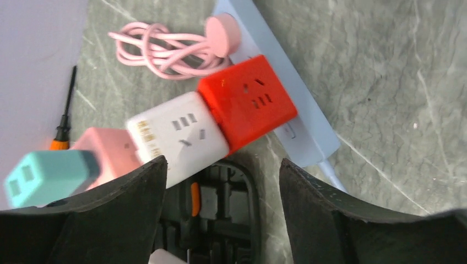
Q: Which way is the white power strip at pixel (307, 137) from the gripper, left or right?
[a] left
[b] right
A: b
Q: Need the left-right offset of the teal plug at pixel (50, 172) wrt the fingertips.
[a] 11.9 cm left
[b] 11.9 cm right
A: a
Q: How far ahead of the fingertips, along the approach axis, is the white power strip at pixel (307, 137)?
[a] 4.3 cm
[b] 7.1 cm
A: a
